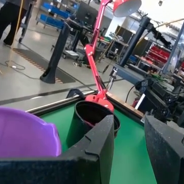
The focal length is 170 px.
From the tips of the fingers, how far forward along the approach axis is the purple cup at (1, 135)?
6.4 in
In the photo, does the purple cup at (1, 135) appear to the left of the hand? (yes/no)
yes
